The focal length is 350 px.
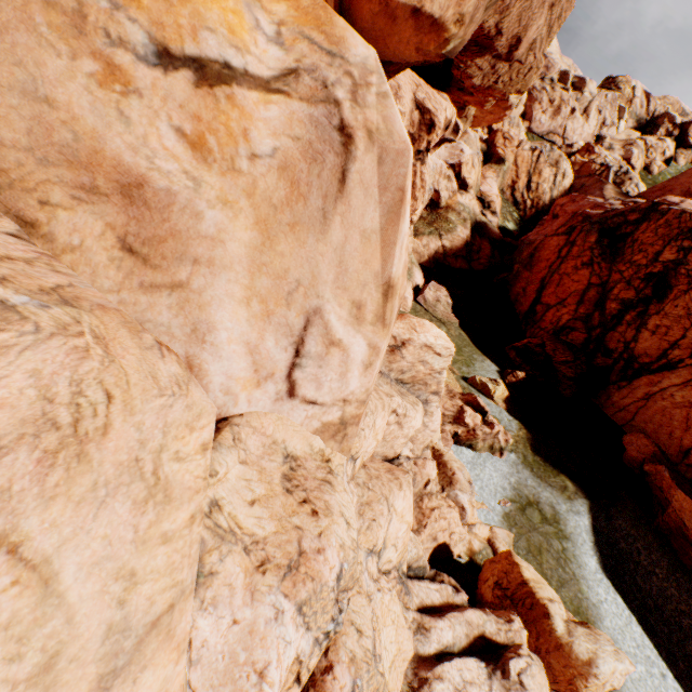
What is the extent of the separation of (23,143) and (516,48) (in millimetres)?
27017

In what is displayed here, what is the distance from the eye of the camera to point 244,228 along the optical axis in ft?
12.6

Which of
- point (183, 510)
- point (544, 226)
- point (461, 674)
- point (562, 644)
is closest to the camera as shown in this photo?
point (183, 510)

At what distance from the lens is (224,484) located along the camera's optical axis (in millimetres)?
3496

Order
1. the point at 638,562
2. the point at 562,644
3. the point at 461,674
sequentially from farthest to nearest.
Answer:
the point at 638,562 → the point at 562,644 → the point at 461,674

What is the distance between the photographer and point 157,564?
6.98ft

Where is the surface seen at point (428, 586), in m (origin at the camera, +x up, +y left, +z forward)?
(-4.48, -1.54, 6.45)

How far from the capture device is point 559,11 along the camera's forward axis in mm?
21875

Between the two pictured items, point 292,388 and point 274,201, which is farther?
point 292,388

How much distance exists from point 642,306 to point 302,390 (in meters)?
25.1

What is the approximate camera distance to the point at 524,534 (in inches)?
540

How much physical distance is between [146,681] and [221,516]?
1.36 meters

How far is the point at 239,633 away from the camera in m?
2.90

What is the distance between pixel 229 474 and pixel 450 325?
2238 centimetres

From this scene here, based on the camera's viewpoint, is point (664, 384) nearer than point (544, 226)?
Yes

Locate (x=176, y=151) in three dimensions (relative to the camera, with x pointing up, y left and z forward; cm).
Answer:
(206, 180, 368)

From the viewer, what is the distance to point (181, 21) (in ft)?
11.5

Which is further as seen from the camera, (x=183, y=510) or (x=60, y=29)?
(x=60, y=29)

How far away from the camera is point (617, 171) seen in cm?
4638

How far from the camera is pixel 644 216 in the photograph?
74.3 feet

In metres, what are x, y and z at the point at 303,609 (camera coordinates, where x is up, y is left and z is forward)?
(-2.39, 0.39, 3.14)

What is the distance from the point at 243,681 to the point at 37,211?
16.0 feet

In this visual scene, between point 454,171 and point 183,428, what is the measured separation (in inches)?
1417
